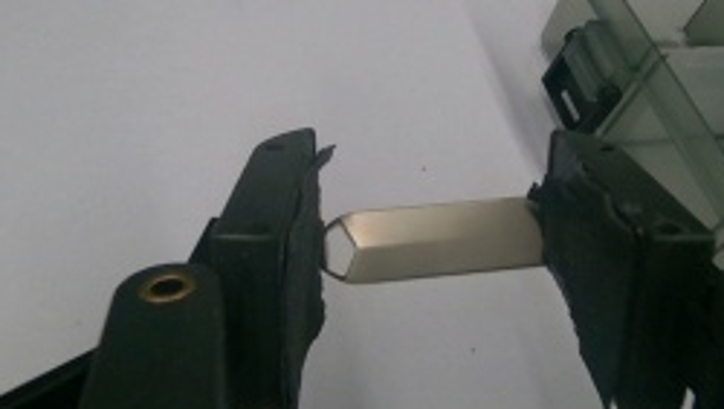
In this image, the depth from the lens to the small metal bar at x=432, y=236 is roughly 9.0 cm.
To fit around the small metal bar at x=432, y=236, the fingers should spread 1.0 cm.
